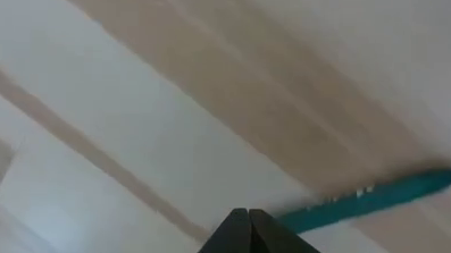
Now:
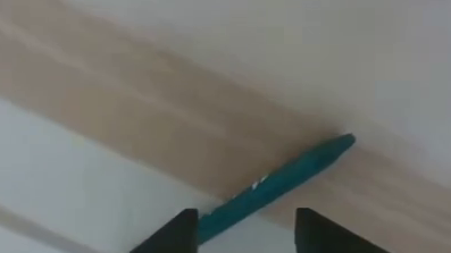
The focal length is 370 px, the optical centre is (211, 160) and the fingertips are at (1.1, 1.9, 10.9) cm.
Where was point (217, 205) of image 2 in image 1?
[315, 204]
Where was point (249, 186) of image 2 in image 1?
[353, 193]
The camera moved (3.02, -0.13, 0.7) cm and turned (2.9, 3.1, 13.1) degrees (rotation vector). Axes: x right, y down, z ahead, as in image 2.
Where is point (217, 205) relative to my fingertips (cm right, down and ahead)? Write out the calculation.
Match in image 1: (315, 204)
Lens distortion: small
Corrected for the turn = (315, 204) rotated by (-2.9, -3.1, -13.1) degrees = (304, 200)
Shift in x = 304 - 217 = 87 px
Pixels from centre = 304 - 211 = 93 px
Depth = (focal length * move right - pixels from centre * move ahead) / shift = (370 * 3.02 - 93 * 0.7) / 87 = (1117.4 - 65.1) / 87 = 1052.3 / 87 = 12.1 cm
Right of the camera = (x - centre x) * depth / focal length = (217 - 211) * 12.1 / 370 = 0.2 cm
Down from the camera = (y - centre y) * depth / focal length = (205 - 160) * 12.1 / 370 = 1.5 cm
From the fingertips = (right, down, depth) - fingertips = (0.2, 1.5, 12.1) - (1.1, 1.9, 10.9) = (-0.9, -0.4, 1.2) cm
Would the fingertips close on that exact spot? maybe
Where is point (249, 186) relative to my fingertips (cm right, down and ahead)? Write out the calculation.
Match in image 1: (353, 193)
Lens distortion: small
Corrected for the turn = (353, 193) rotated by (-2.9, -3.1, -13.1) degrees = (337, 181)
Shift in x = 337 - 249 = 88 px
Pixels from centre = 337 - 211 = 126 px
Depth = (focal length * move right - pixels from centre * move ahead) / shift = (370 * 3.02 - 126 * 0.7) / 88 = (1117.4 - 88.2) / 88 = 1029.2 / 88 = 11.7 cm
Right of the camera = (x - centre x) * depth / focal length = (249 - 211) * 11.7 / 370 = 1.2 cm
Down from the camera = (y - centre y) * depth / focal length = (186 - 160) * 11.7 / 370 = 0.8 cm
From the fingertips = (right, down, depth) - fingertips = (1.2, 0.8, 11.7) - (1.1, 1.9, 10.9) = (0.1, -1.1, 0.8) cm
Would the fingertips close on that exact spot? maybe
